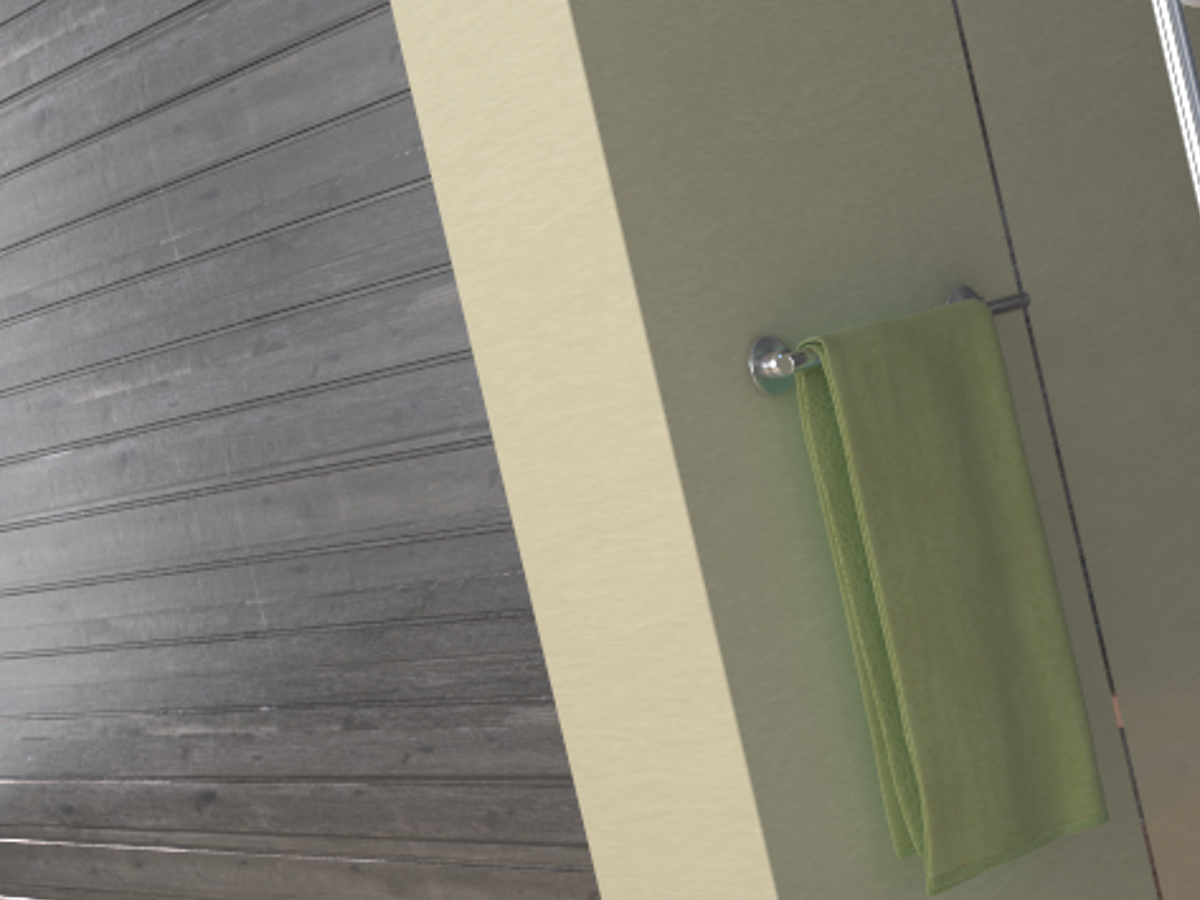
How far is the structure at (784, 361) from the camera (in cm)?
177.3
